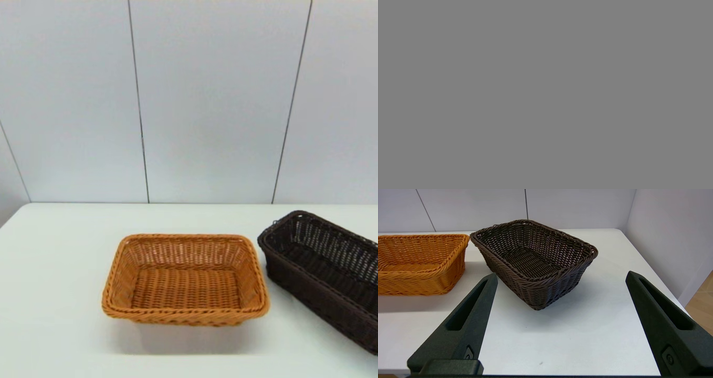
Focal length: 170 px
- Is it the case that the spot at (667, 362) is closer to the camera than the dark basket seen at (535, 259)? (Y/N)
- Y
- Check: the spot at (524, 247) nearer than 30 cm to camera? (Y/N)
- N
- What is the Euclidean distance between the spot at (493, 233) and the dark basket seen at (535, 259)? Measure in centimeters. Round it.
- That's roughly 14 cm.
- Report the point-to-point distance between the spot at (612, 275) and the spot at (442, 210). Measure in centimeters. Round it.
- Somewhere around 67 cm.
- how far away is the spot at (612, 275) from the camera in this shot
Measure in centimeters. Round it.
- The spot at (612, 275) sits about 44 cm away.
